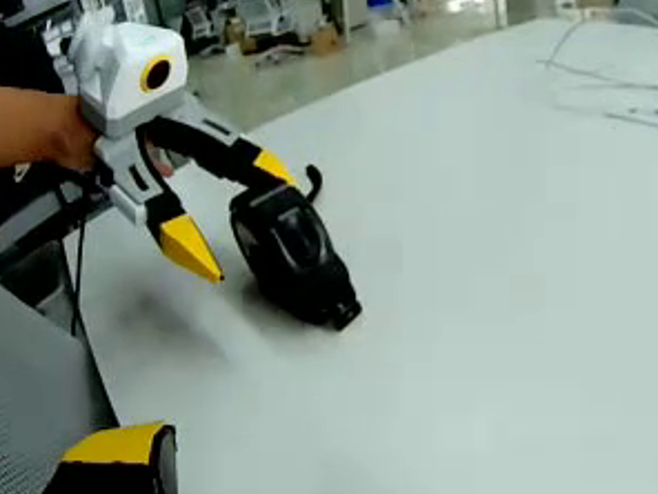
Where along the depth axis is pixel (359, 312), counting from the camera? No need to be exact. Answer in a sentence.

The depth is 32 cm.

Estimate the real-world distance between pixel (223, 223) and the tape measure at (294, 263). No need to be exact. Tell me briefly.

Straight line: 20 cm.

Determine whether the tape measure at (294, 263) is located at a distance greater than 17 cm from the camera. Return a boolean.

True

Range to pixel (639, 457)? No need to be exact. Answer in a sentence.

I'd estimate 18 cm.

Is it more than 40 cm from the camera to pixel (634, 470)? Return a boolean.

False

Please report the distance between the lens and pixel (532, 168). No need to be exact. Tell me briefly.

41 cm from the camera.

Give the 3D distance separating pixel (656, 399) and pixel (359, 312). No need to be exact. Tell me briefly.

Around 20 cm.

